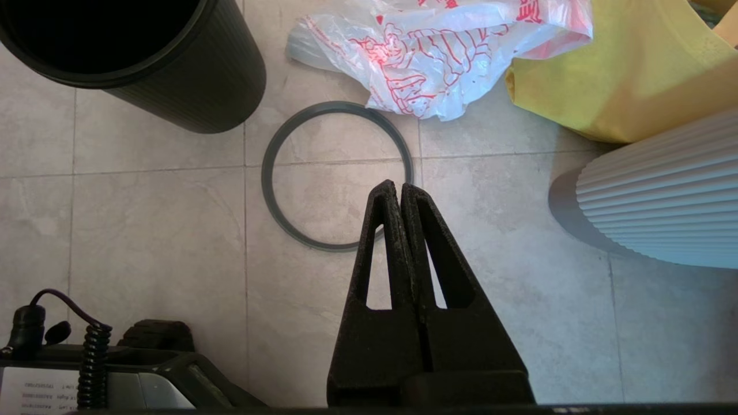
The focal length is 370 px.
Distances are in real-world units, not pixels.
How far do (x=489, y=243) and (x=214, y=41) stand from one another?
19.28 inches

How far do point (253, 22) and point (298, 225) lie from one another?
0.368m

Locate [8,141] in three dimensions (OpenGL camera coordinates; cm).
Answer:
(-63.2, 11.6, -63.2)

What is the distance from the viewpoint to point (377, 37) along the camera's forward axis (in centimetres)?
53.9

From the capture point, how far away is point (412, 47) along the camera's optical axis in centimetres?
51.1

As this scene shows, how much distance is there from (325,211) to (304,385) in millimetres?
287

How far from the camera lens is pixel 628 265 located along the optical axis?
1.979ft

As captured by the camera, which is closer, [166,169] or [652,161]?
[652,161]

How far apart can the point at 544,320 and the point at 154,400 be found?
55.1 centimetres

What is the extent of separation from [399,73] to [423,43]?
0.189ft

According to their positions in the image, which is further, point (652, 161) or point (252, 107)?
point (252, 107)

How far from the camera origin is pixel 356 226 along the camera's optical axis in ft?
2.036

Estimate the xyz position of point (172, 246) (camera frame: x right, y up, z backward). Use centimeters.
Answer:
(-33.7, -6.6, -61.9)

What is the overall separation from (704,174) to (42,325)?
676mm

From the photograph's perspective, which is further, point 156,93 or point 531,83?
point 531,83

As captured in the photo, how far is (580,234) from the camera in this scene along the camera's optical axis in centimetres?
58.1

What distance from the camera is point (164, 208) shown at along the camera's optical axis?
62.4cm

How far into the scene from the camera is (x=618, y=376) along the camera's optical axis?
586 mm

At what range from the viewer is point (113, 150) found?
0.631 metres

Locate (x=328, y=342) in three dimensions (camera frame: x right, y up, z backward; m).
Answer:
(-0.071, -0.221, -0.606)

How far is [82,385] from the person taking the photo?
0.336m
